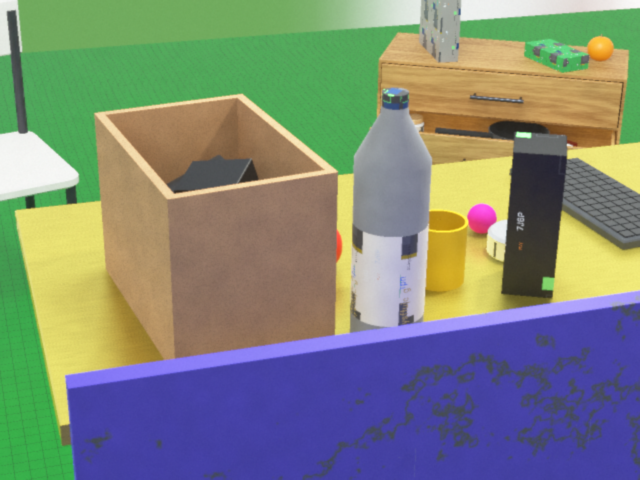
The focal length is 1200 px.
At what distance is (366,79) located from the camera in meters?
5.496

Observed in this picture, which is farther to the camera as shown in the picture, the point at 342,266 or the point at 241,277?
the point at 342,266

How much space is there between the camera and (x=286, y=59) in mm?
5769

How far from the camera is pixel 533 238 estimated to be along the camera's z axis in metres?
1.518

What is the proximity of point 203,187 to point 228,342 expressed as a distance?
18.0cm

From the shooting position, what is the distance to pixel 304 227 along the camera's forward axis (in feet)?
4.457

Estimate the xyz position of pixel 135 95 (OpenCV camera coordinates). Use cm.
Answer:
(-80.7, -63.2, 525.1)

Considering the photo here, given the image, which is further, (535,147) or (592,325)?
(535,147)

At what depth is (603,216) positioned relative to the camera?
1.746 meters

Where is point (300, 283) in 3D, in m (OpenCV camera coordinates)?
(-0.023, 0.050, 1.387)

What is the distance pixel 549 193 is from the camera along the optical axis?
4.884ft

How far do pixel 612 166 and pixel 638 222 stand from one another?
263 millimetres

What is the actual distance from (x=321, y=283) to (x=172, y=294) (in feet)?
0.597

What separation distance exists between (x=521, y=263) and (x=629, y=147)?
0.614m

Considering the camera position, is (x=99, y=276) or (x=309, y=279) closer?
(x=309, y=279)

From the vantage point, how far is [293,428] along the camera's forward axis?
0.983 meters

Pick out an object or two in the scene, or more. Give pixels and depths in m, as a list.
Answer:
- ball (481, 218): 1.702 m
- box (534, 214): 1.504 m

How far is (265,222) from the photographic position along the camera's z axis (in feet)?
4.378
